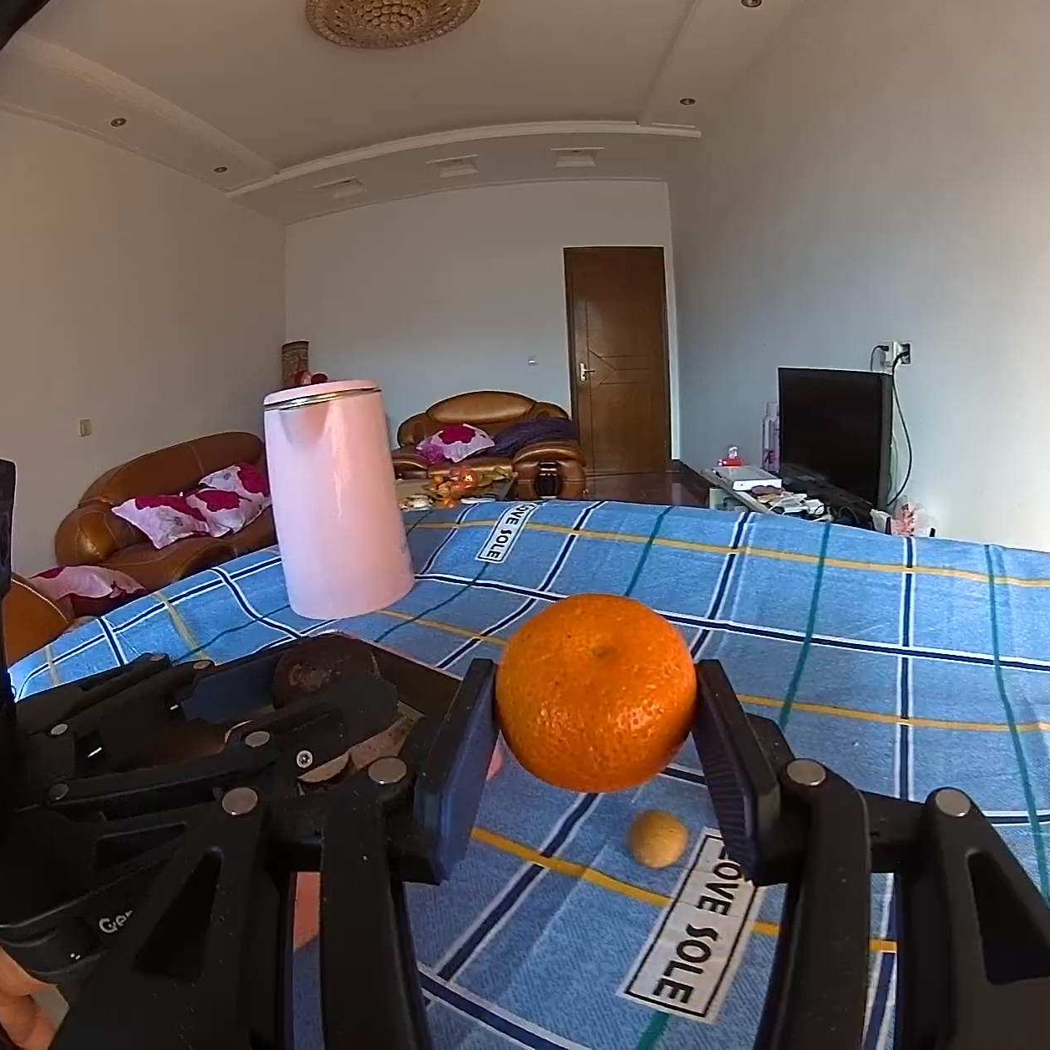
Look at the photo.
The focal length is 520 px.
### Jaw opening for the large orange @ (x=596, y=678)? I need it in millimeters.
Roughly 43 mm.

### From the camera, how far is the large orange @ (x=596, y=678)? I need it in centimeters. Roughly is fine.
Roughly 10 cm.

